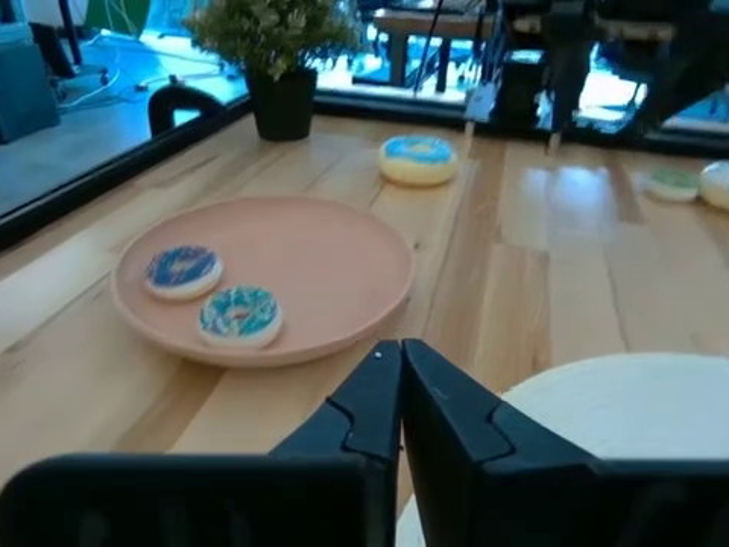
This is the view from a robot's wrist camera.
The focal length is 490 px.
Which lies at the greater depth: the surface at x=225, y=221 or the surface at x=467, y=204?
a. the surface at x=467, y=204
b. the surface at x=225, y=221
a
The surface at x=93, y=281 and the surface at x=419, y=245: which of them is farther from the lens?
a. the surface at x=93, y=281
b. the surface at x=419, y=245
b
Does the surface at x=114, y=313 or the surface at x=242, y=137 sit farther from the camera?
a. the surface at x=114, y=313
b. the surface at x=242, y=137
b
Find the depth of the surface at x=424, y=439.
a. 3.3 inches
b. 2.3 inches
a
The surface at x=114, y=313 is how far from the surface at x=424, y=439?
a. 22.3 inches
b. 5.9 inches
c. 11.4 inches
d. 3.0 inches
c
